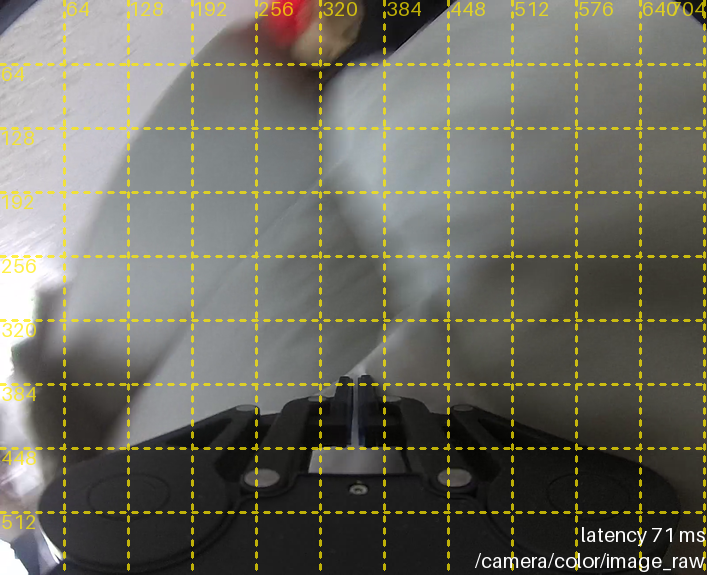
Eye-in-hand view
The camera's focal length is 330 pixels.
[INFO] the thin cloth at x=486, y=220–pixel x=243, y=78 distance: 351 millimeters
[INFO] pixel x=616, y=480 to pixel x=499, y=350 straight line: 57 millimeters
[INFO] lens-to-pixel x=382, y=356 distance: 159 millimeters
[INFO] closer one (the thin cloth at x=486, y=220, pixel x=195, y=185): the thin cloth at x=486, y=220
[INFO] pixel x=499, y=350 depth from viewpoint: 98 millimeters
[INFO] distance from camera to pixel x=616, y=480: 46 millimeters
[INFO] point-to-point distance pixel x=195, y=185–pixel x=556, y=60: 395 millimeters
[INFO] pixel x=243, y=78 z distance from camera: 298 millimeters
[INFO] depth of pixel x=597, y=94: 62 millimeters
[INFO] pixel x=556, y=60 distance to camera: 74 millimeters
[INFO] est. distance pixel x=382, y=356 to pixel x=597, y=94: 143 millimeters
